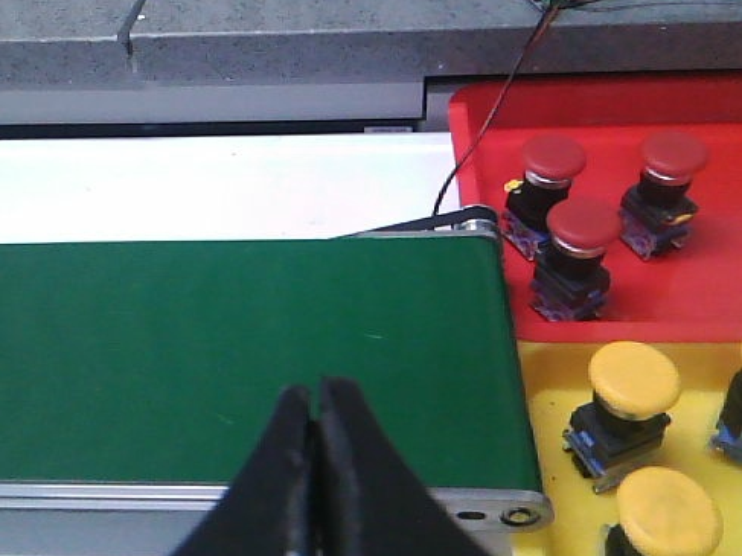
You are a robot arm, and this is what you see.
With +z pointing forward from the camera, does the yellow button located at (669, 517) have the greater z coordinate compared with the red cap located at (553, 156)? no
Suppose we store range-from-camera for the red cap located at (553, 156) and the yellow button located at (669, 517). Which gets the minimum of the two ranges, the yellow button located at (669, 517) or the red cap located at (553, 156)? the yellow button
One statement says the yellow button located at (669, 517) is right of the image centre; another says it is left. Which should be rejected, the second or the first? the second
